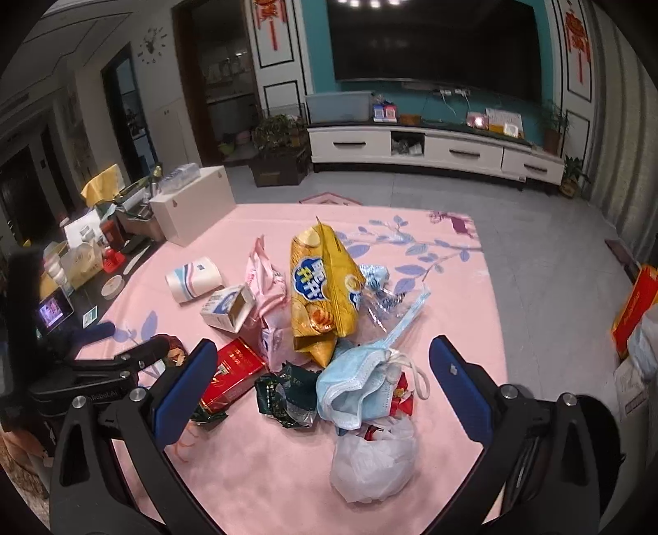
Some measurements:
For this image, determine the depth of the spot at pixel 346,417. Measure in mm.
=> 170
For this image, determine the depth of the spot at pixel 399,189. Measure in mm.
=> 1548
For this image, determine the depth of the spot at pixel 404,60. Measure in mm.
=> 1336
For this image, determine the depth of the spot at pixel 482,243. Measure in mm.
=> 1062
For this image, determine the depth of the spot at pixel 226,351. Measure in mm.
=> 272
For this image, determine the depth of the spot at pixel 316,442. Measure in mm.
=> 206
